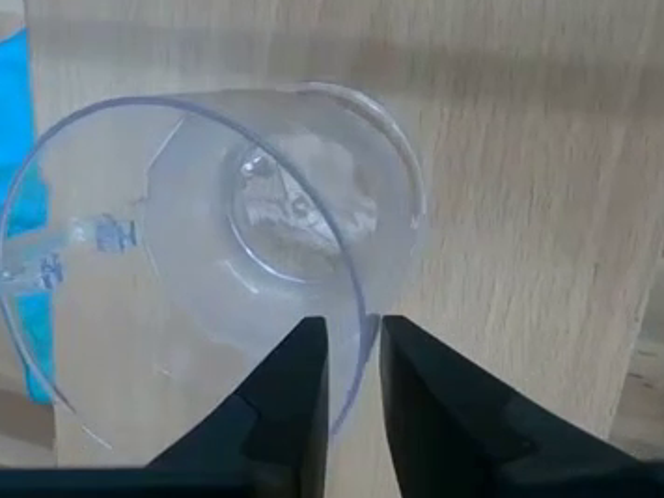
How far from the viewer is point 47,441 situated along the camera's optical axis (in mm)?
460

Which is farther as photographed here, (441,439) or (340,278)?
(340,278)

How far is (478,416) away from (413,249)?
0.107 meters

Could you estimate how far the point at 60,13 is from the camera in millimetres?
185

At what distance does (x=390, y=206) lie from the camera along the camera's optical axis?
0.561 ft

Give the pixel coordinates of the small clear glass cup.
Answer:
[207, 256]

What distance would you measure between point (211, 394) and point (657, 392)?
9.21 inches

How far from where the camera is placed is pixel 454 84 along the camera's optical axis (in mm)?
156

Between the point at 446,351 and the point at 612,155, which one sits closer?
the point at 446,351

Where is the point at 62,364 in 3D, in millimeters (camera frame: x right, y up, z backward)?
(-106, -45, -232)

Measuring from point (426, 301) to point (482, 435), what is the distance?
0.372ft

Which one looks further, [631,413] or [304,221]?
[631,413]

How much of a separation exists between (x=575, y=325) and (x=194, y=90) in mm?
127

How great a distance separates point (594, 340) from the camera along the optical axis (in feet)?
0.548

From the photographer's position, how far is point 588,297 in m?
0.164

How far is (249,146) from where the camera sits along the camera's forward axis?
170 millimetres

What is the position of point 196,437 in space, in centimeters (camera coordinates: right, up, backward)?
(-1.4, -2.0, -6.3)

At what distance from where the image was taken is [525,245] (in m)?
0.164
